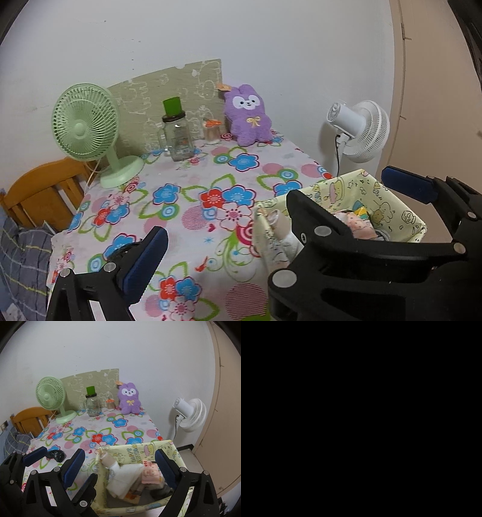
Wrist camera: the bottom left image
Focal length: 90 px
Seen from the camera, the white floor fan at column 190, row 414 lies at a depth of 53.5 centimeters.
Measured in 3D, the distance from the yellow cartoon-print fabric bin at column 135, row 452 to the purple plush bunny at column 129, row 398 is 38.8 centimeters.
Weighing the beige roll at column 108, row 460 against the white folded cloth at column 125, row 477 for camera distance, the nearer is the white folded cloth.
Given the pink printed cloth at column 150, row 474 and the yellow cartoon-print fabric bin at column 135, row 452, the farther one from the lens is the yellow cartoon-print fabric bin.
